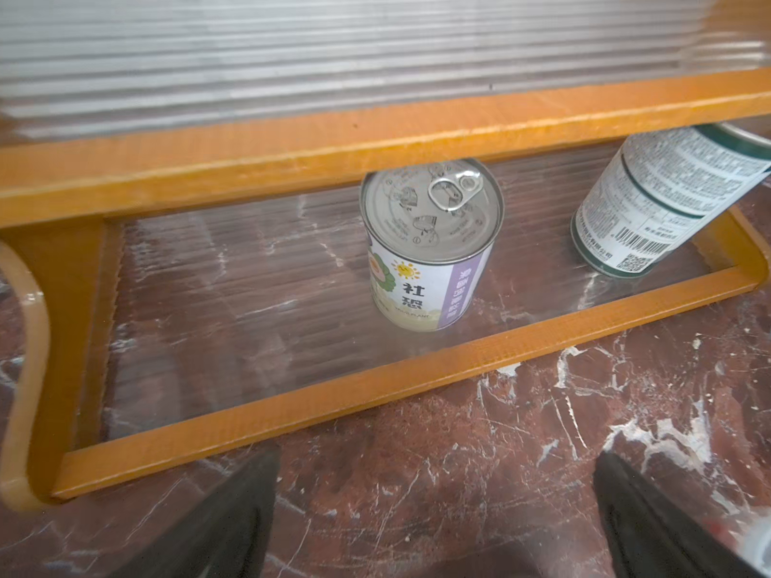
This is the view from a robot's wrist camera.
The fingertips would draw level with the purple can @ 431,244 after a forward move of 8.7 cm.
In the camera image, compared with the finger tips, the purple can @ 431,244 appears higher.
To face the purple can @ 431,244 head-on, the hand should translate 0.1 cm left and 3.4 cm up.
